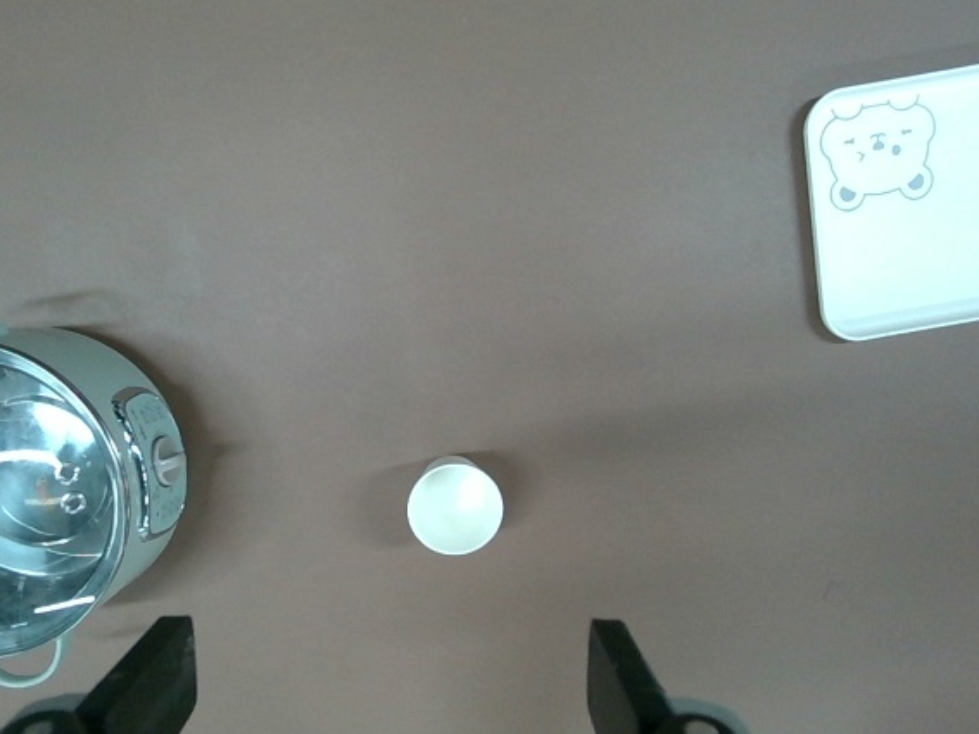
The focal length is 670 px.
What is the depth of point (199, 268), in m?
0.600
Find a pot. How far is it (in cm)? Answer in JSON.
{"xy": [31, 460], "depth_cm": 53.7}
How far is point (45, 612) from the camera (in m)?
0.517
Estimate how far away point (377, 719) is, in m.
0.657
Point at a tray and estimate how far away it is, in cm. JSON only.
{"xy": [895, 145], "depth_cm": 59.1}
